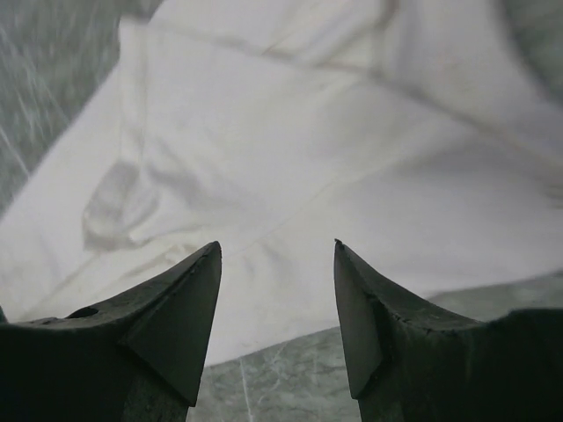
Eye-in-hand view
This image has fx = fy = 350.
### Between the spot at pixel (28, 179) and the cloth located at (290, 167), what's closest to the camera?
cloth located at (290, 167)

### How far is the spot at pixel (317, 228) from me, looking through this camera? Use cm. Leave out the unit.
23.3

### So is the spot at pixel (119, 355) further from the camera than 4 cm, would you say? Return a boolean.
true

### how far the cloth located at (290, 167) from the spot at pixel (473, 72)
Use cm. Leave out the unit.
11.5

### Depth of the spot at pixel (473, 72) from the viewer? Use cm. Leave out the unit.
16.7

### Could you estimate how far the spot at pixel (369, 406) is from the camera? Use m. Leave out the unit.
0.083

